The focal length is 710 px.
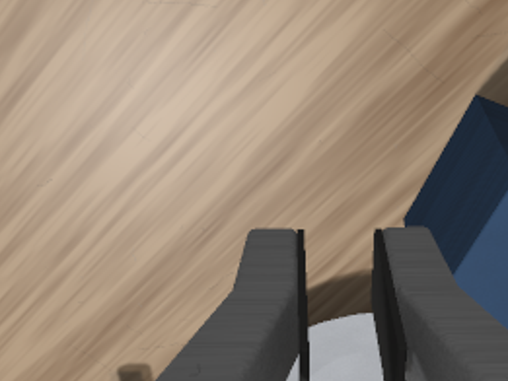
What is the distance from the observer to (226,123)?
26.5cm

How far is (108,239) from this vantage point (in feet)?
0.976

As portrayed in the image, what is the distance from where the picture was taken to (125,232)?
0.967 ft

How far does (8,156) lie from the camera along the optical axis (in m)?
0.280

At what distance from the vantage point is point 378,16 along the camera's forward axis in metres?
0.239
